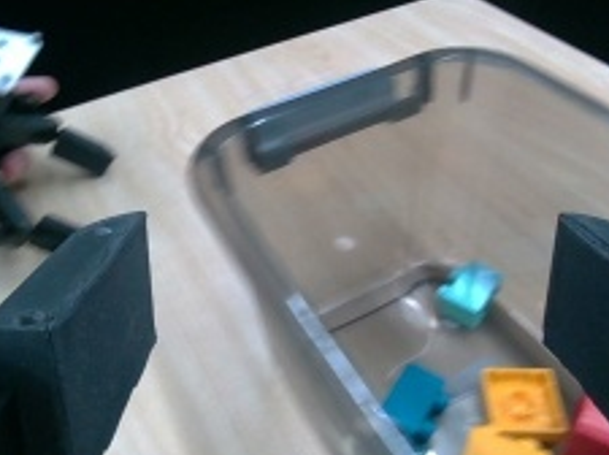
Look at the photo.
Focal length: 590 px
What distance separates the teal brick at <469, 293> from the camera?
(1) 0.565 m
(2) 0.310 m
2
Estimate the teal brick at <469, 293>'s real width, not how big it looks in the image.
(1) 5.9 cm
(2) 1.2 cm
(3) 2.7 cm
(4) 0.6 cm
3
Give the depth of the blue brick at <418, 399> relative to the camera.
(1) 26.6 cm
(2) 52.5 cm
1
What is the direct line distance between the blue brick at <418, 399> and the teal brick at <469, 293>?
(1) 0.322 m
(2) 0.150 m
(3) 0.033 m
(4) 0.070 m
4
